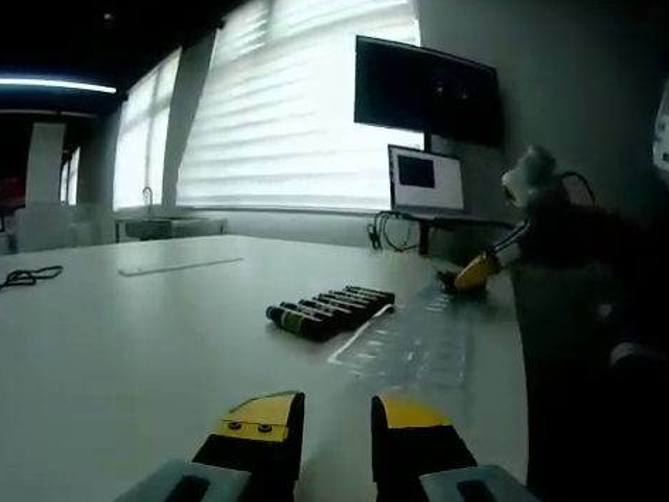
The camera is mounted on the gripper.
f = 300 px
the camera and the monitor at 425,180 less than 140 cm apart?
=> Yes.
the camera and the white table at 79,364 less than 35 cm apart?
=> Yes.
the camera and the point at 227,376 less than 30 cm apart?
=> Yes.
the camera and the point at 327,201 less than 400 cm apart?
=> Yes.
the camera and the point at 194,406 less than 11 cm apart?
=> No.
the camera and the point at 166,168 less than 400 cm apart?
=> Yes.
